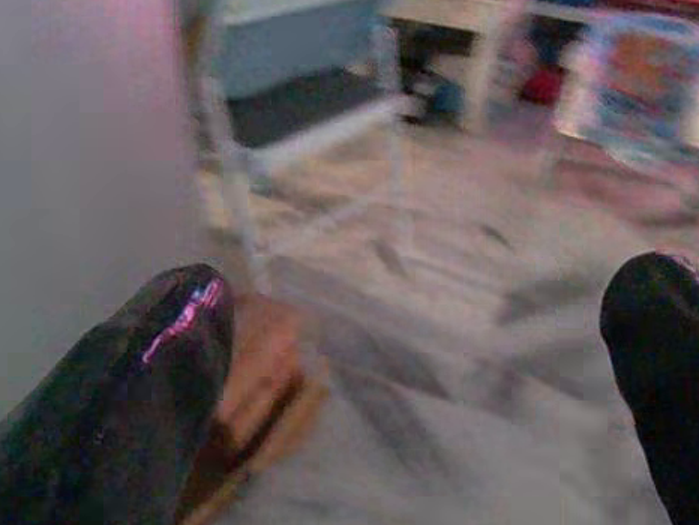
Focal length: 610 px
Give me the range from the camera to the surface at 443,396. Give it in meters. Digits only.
1.06
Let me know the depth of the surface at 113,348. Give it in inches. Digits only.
3
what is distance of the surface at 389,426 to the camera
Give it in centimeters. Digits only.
101
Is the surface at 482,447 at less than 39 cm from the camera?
nope
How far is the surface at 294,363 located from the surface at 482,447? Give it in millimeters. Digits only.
335
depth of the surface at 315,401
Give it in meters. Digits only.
1.01
